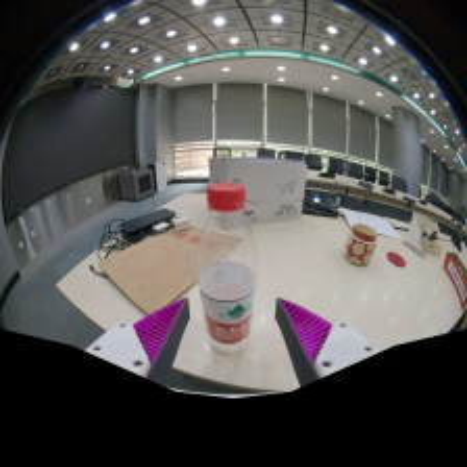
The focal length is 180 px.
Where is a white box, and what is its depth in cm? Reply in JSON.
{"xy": [274, 188], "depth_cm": 58.4}
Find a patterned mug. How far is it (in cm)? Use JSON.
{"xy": [361, 244], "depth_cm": 38.3}
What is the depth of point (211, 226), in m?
0.158
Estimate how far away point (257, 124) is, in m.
4.405
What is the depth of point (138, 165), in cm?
371.8
